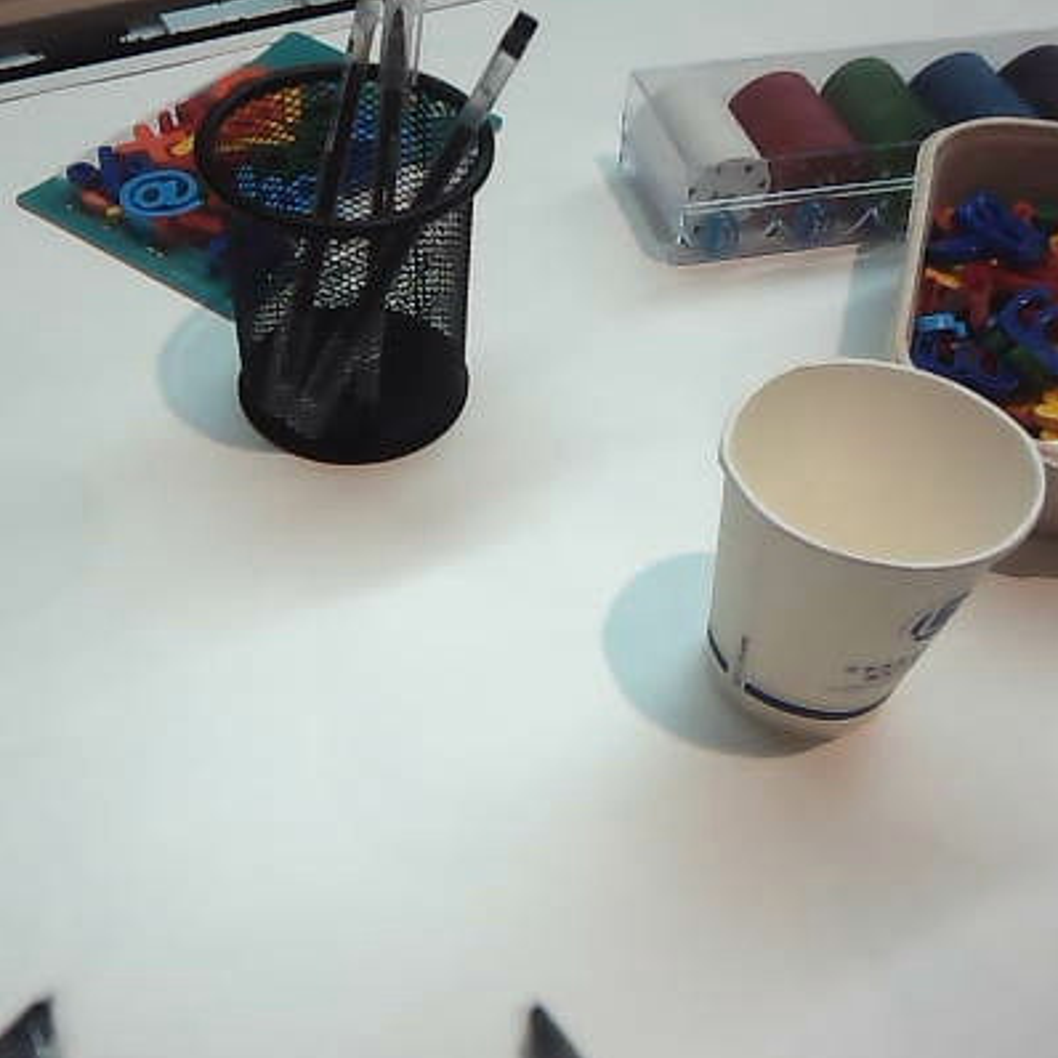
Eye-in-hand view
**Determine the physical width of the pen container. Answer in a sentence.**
It measures about 2.9 inches.

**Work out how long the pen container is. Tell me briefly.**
4.2 inches or so.

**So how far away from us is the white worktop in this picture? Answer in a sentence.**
It's roughly 13.0 inches from the lens.

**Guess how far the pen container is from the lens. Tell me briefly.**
Maybe 13.8 inches.

